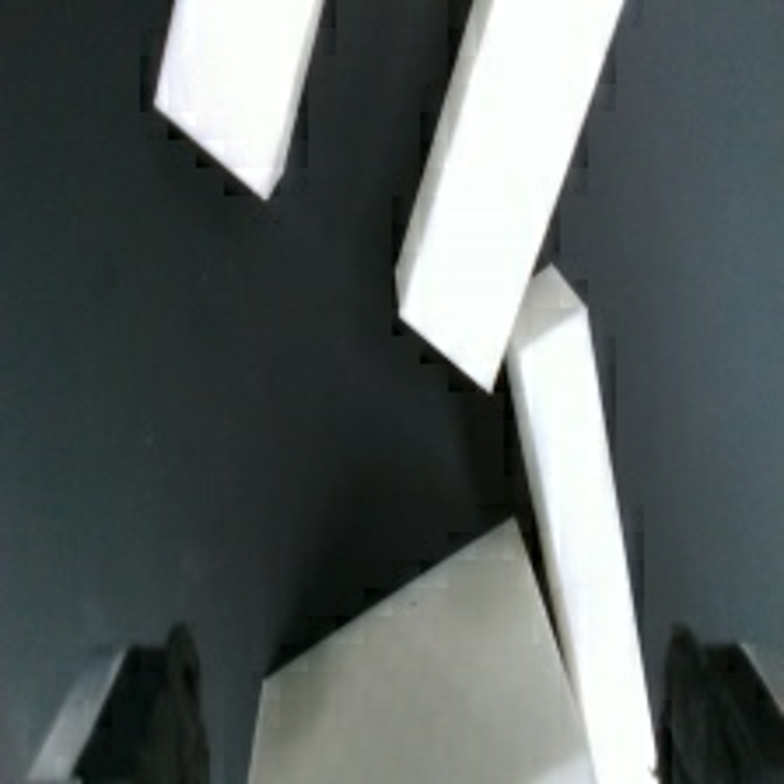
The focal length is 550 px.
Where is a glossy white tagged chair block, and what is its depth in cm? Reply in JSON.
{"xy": [460, 677], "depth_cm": 16.7}
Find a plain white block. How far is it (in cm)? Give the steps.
Pixel: (554, 379)
Endpoints: (541, 533), (617, 521)
Apparent size = √((617 − 541)² + (533 − 521)²) = 77 px
Real size ≈ 2.3 cm
Distance from the camera = focal length × real size ÷ apparent size = 550 × 2.3 ÷ 77 = 16.4 cm
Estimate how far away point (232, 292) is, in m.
0.18
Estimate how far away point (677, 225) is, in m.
0.19
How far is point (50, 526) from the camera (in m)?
0.20
